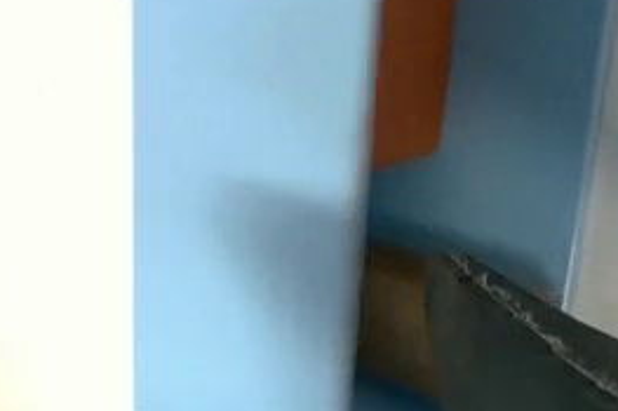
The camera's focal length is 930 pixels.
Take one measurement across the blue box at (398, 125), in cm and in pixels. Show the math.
Physical size ≈ 10.1 cm
Opposite edges: (135, 89), (592, 153)
Apparent size = √((592 - 135)² + (153 - 89)²) = 461 px
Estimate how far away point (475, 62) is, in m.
0.216
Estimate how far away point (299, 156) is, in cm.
16.7
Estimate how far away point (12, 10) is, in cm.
39.9
